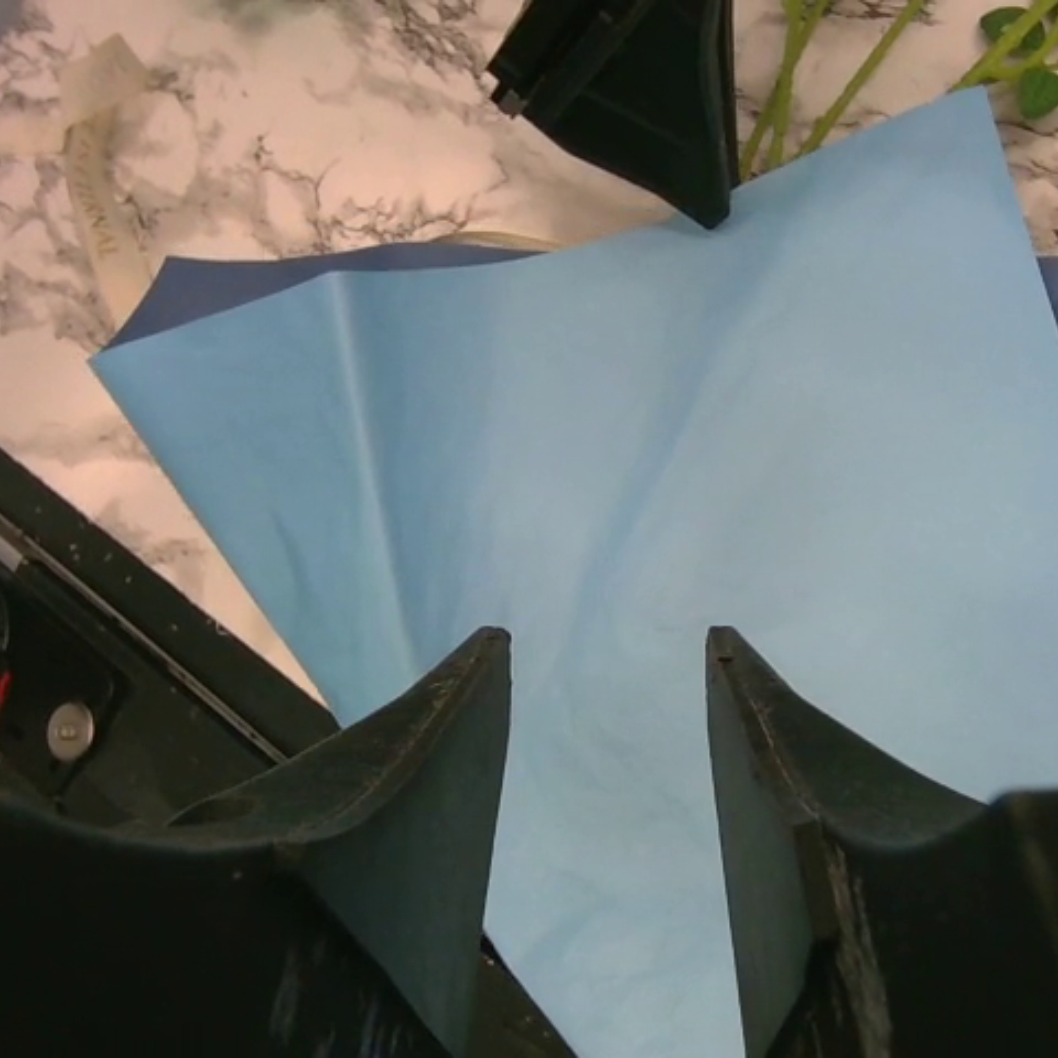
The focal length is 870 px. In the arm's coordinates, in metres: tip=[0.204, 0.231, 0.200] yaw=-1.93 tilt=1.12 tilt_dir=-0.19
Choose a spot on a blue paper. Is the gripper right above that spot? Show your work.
Blue paper: at (799, 428)
Going straight down, the gripper lands at: (788, 690)
Error right in the picture ≈ 0.009 m
Error up in the picture ≈ 0.099 m
Picture right, in the arm's axes = (cos(yaw), sin(yaw)) = (cos(-1.93), sin(-1.93)) = (-0.352, -0.936)
Picture up, in the arm's axes = (-sin(yaw), cos(yaw)) = (0.936, -0.352)
Move = error right × picture right + error up × picture up = 0.009 × (-0.352, -0.936) + 0.099 × (0.936, -0.352) = (0.089, -0.043) m
New position = tip + move = (0.204, 0.231) + (0.089, -0.043) = (0.293, 0.188) m
Length of the move = √(0.089² + (-0.043)²) = 0.099 m
Lined up (within 0.02 m)? 0.099 ≥ 0.02, so no
